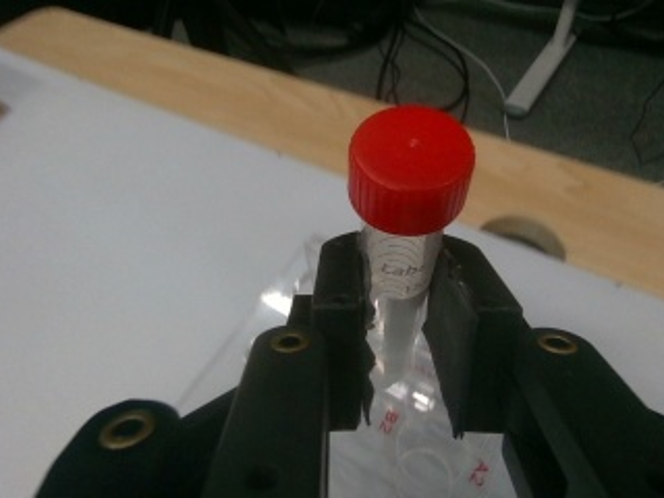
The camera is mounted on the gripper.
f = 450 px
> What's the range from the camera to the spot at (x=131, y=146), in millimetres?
307
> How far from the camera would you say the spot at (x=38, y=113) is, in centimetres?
34.3
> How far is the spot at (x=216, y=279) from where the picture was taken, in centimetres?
23.3
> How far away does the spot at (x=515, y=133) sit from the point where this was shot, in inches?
46.6
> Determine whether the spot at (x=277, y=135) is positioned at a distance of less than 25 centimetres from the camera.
No
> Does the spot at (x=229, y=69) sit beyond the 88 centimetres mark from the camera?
No
